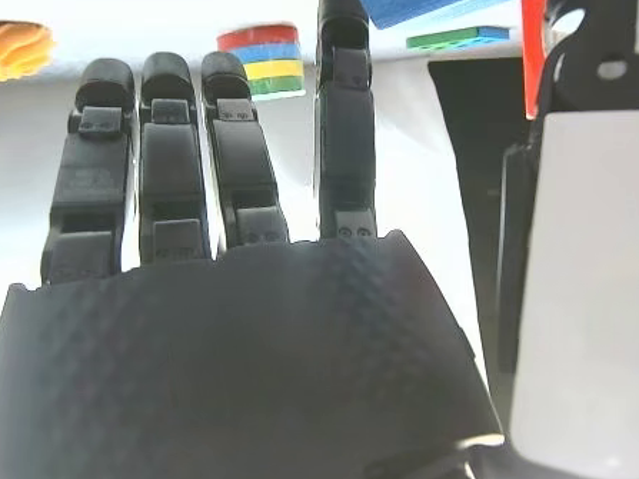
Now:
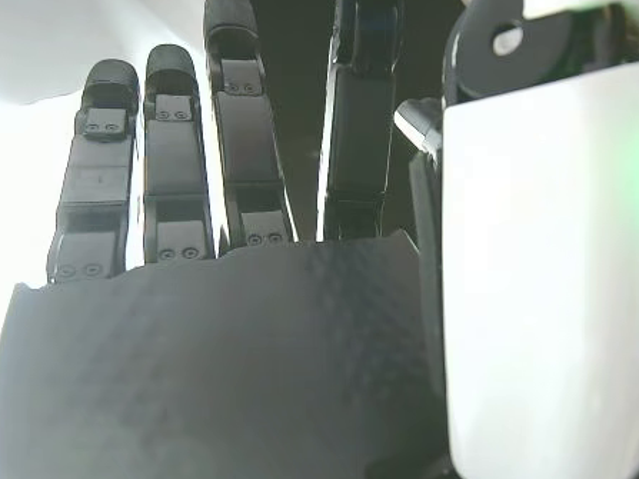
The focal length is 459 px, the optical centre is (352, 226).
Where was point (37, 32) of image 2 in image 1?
[299, 155]
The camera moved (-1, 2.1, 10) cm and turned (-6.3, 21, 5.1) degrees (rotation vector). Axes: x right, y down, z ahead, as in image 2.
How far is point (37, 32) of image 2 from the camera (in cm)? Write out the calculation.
Same point in image 1: (299, 155)
Lens distortion: too large to triangulate
Depth ~ 27.6 cm
